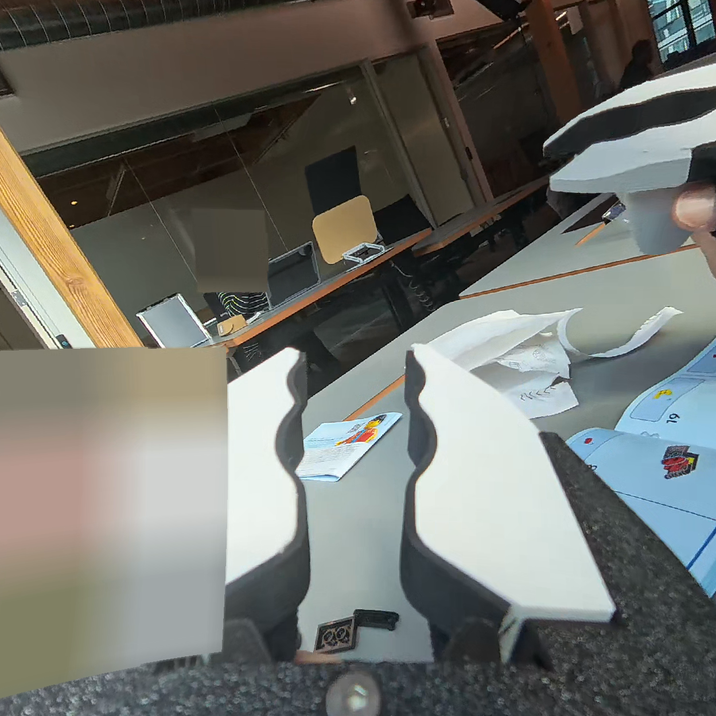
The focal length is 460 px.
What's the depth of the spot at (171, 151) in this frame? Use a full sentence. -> In this image, the depth of the spot at (171, 151) is roughly 395 centimetres.
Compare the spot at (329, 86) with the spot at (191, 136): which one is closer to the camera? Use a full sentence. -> Measured from the camera, the closer of the spot at (329, 86) and the spot at (191, 136) is the spot at (191, 136).
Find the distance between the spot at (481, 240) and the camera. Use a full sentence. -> Judging by eye, the spot at (481, 240) is 278 centimetres from the camera.
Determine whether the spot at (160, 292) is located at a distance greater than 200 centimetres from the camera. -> Yep.
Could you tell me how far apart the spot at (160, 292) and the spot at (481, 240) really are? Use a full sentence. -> The Euclidean distance from the spot at (160, 292) to the spot at (481, 240) measures 254 centimetres.
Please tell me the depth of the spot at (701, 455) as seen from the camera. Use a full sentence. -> The spot at (701, 455) appears at a camera distance of 22 centimetres.
